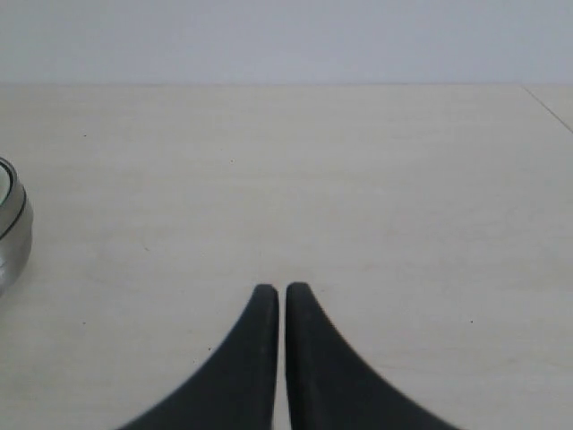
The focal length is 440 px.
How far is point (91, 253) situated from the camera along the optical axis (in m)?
0.373

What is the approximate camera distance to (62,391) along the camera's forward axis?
27.2 centimetres

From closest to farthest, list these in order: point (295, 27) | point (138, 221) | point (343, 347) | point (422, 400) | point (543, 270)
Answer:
point (343, 347) → point (422, 400) → point (543, 270) → point (138, 221) → point (295, 27)

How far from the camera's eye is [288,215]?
0.413 meters

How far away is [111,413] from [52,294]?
0.383 ft

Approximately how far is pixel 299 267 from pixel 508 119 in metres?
0.391

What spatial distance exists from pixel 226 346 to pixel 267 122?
19.78 inches

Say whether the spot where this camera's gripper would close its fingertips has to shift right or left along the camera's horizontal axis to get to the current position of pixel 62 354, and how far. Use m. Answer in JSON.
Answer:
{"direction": "left", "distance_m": 0.146}

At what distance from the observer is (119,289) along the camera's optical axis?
339mm

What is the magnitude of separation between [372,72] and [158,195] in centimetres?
38.7

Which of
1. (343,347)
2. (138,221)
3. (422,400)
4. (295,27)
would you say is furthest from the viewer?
(295,27)

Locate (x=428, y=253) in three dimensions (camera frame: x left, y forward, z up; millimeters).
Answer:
(-121, 374, -47)

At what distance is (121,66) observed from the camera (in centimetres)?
65.7

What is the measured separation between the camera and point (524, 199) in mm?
438

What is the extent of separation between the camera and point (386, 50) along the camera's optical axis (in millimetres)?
642

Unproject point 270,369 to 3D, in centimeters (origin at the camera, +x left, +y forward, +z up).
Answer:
(0.3, 7.7, -3.0)

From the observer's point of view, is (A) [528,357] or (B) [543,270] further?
(B) [543,270]

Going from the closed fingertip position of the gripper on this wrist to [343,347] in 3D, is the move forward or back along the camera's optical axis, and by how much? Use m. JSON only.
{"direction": "back", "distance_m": 0.036}

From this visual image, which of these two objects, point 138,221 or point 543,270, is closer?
point 543,270

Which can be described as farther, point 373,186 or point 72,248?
point 373,186

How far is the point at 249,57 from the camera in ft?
2.129

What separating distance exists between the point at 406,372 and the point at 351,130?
332mm

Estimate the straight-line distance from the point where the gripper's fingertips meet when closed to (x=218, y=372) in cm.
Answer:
4.7

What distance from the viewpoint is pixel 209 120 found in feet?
1.884

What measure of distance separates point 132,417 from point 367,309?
169mm

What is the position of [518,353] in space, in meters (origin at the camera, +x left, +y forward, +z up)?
(-0.156, 0.297, -0.104)

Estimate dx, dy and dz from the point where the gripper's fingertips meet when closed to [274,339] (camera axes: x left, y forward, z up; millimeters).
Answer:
(2, -31, 3)
